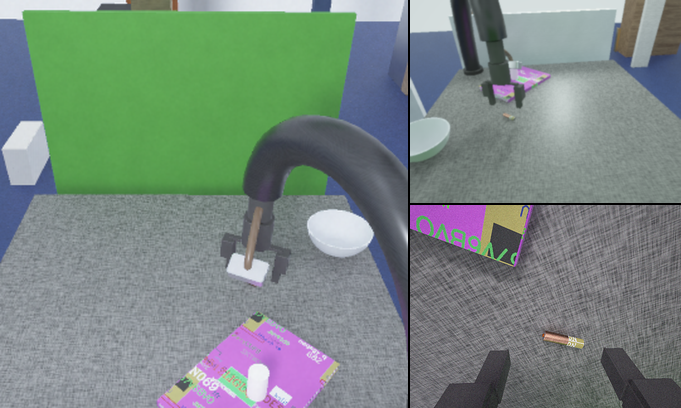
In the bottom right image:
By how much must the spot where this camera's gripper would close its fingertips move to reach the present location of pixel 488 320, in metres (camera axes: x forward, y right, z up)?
(0.025, -0.065, 0.026)

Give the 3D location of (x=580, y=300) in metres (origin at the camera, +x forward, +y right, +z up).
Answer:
(0.130, 0.033, 0.006)

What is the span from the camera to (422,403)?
0.626ft

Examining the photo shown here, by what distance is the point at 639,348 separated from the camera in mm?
163

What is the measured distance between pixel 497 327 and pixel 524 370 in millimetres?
72

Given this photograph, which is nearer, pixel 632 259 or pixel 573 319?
pixel 632 259

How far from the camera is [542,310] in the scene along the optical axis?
13.3 centimetres

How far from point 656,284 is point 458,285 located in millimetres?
180

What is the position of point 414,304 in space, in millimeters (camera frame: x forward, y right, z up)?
(123, -119, 1)

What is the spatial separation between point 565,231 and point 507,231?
4.3cm

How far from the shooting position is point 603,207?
0.319ft

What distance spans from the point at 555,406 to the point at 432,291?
0.23 metres

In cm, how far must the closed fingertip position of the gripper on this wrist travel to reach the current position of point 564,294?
5.5

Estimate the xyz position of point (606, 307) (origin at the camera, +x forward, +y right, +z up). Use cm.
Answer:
(13.5, 6.1, -0.1)

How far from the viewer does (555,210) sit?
0.10 metres

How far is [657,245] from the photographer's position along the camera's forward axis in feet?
0.36

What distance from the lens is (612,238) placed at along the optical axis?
0.11 m

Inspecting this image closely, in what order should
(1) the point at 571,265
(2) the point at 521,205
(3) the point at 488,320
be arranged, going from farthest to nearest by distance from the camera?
(3) the point at 488,320 → (1) the point at 571,265 → (2) the point at 521,205

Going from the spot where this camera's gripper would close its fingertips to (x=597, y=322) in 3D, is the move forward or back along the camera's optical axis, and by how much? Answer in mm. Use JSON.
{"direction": "forward", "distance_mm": 33}

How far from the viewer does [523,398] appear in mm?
198

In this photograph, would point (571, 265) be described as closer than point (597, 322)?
Yes

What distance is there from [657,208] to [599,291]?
7.2 cm

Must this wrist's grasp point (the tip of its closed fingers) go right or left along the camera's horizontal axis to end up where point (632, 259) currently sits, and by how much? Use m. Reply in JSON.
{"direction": "right", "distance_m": 0.065}

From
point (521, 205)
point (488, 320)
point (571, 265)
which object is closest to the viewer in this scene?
point (521, 205)

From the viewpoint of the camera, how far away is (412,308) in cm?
12.4

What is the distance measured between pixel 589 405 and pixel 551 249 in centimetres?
24.1
